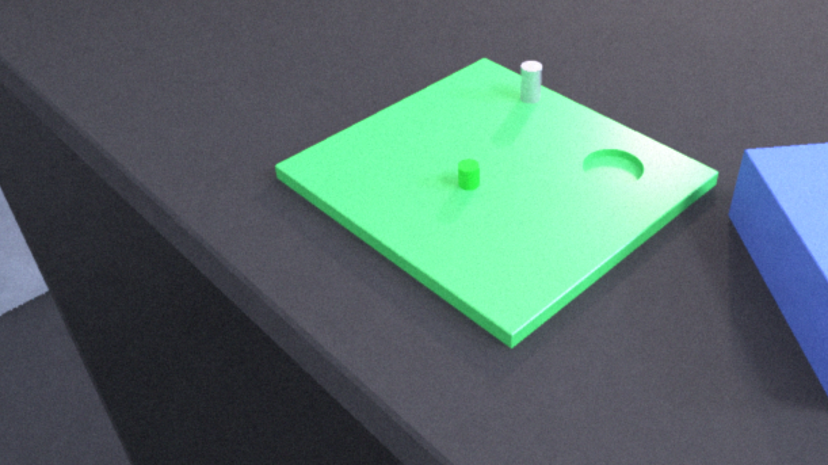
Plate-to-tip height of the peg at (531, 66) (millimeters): 20
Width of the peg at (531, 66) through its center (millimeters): 11
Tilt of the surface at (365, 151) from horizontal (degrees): 0
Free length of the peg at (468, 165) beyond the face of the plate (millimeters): 11
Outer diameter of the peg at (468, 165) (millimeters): 10
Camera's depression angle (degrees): 41
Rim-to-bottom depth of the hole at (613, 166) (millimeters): 5
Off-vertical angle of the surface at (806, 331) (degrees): 0
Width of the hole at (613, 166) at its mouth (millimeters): 30
